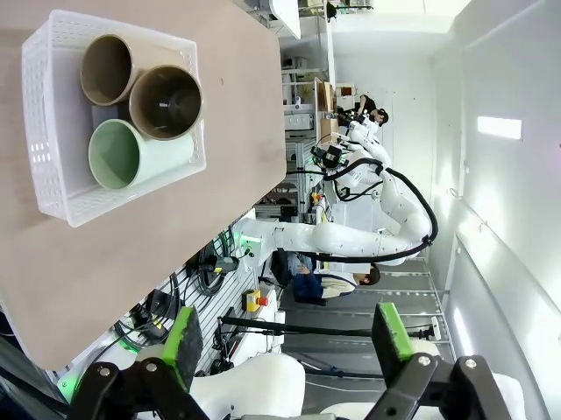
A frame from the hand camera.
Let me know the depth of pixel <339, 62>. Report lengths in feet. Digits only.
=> 13.7
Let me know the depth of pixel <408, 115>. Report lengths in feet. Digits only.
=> 14.2
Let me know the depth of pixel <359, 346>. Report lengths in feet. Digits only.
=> 10.2
